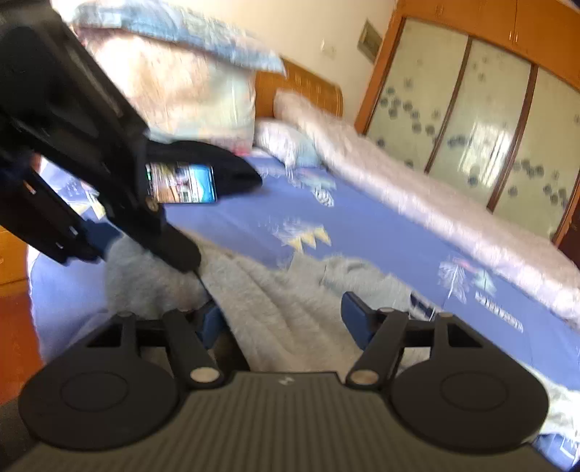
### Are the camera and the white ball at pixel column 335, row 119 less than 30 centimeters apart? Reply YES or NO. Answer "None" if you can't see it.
None

### depth of the pillows at pixel column 189, row 91
Answer "None" if you can't see it.
63.7 centimeters

### Where in the image do you see the black garment, and how far from the camera (in cm)? Answer "None" if you can't see it.
column 231, row 170, 56.8 centimeters

### Estimate how far from the lens the spot at pixel column 384, row 254 is.
54.9 centimeters

### quick check: the spot at pixel column 391, row 419 or the spot at pixel column 455, row 54 closer to cam?
the spot at pixel column 391, row 419

